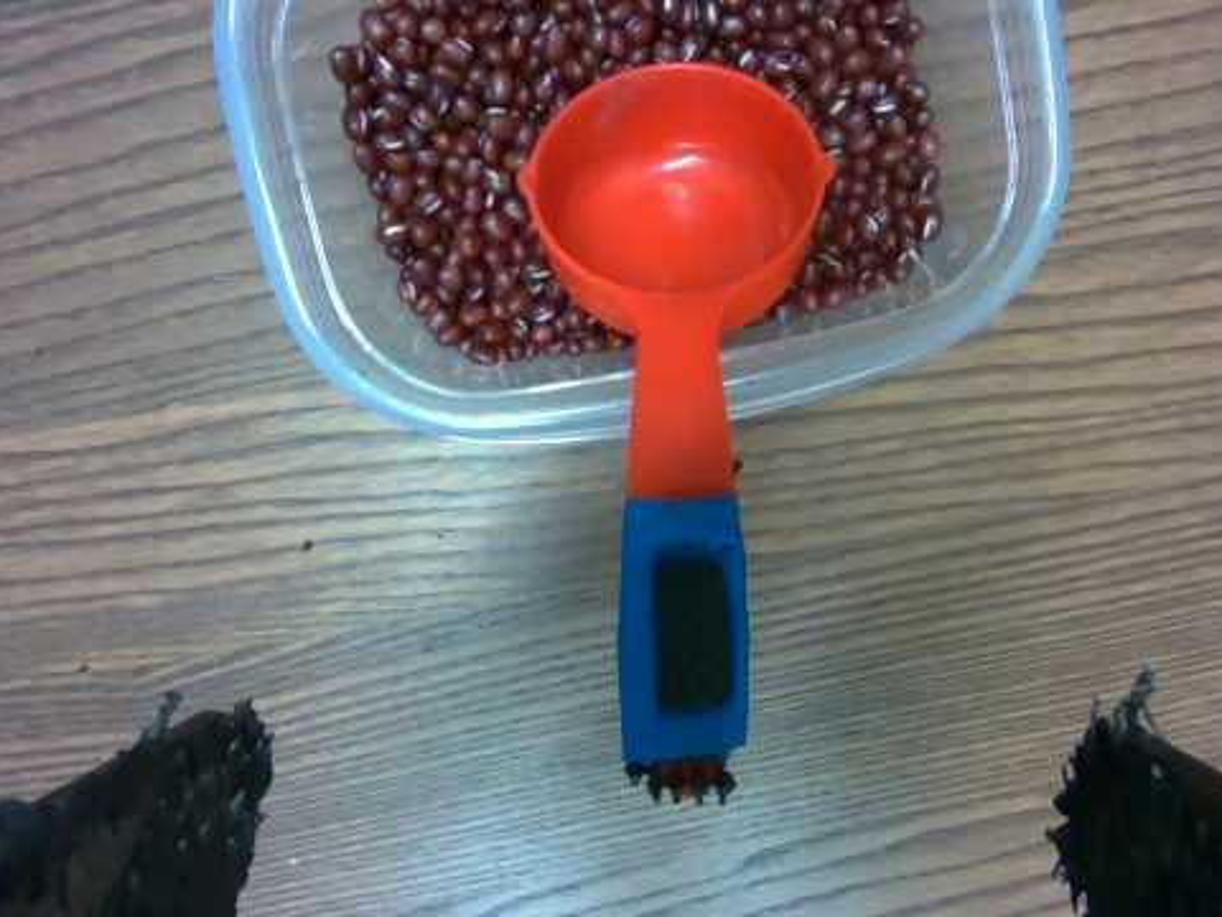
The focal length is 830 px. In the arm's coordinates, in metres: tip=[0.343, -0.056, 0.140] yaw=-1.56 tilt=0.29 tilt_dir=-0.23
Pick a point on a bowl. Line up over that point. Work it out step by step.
Bowl: pixel (991, 62)
Spot straight below the gripper: (655, 610)
Gap right in the image ≈ 0.071 m
Gap up in the image ≈ 0.104 m
Image right, in the arm's axes = (cos(yaw), sin(yaw)) = (cos(-1.56), sin(-1.56)) = (0.011, -1.000)
Image up, in the arm's axes = (-sin(yaw), cos(yaw)) = (1.000, 0.011)
Move = gap right × image right + gap up × image up = 0.071 × (0.011, -1.000) + 0.104 × (1.000, 0.011) = (0.105, -0.070) m
Target = tip + move = (0.343, -0.056) + (0.105, -0.070) = (0.448, -0.126) m
Distance to move = √(0.105² + (-0.070)²) = 0.126 m
Already lined up (within 0.02 m)? 0.126 ≥ 0.02, so no
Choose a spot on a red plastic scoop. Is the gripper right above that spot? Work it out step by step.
Red plastic scoop: pixel (678, 169)
Spot straight below the gripper: (655, 610)
Gap right in the image ≈ 0.008 m
Gap up in the image ≈ 0.087 m
Image right, in the arm's axes = (cos(yaw), sin(yaw)) = (cos(-1.56), sin(-1.56)) = (0.011, -1.000)
Image up, in the arm's axes = (-sin(yaw), cos(yaw)) = (1.000, 0.011)
Move = gap right × image right + gap up × image up = 0.008 × (0.011, -1.000) + 0.087 × (1.000, 0.011) = (0.087, -0.007) m
Target = tip + move = (0.343, -0.056) + (0.087, -0.007) = (0.430, -0.063) m
Distance to move = √(0.087² + (-0.007)²) = 0.087 m
Lined up (within 0.02 m)? 0.087 ≥ 0.02, so no
